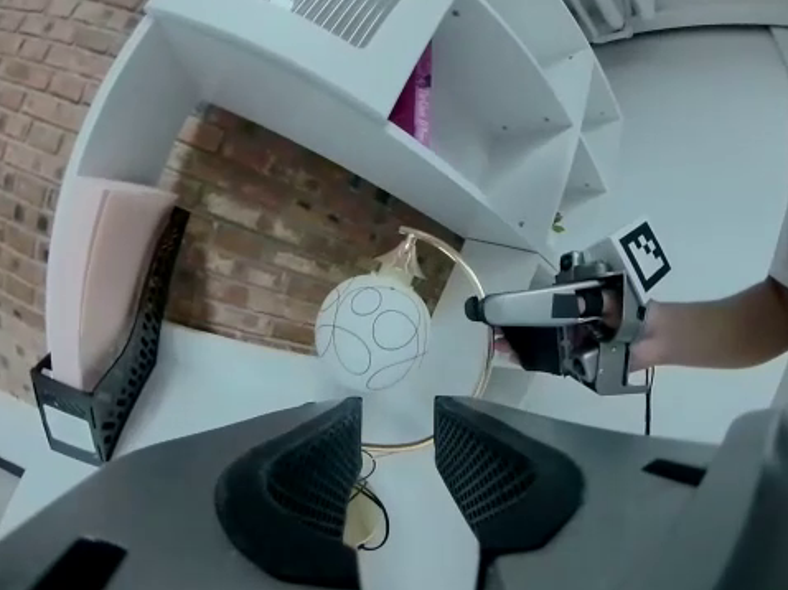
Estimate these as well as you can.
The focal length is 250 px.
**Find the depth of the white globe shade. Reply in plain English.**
It's roughly 0.227m from the lens.

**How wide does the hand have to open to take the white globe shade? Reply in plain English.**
Just about 0.115m.

